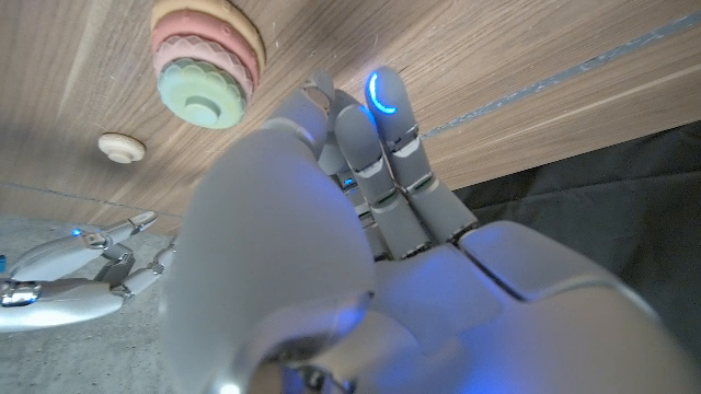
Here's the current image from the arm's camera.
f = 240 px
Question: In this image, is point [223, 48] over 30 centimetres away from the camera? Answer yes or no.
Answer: No

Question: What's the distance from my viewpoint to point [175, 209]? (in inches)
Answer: I'd estimate 24.1 inches.

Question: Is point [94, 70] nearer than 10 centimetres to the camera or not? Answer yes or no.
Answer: No

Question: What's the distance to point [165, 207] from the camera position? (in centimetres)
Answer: Somewhere near 59.5 centimetres.

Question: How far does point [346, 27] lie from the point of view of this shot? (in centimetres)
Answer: Its depth is about 22.5 centimetres.

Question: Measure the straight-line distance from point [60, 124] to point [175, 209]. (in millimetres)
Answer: Around 321 millimetres.

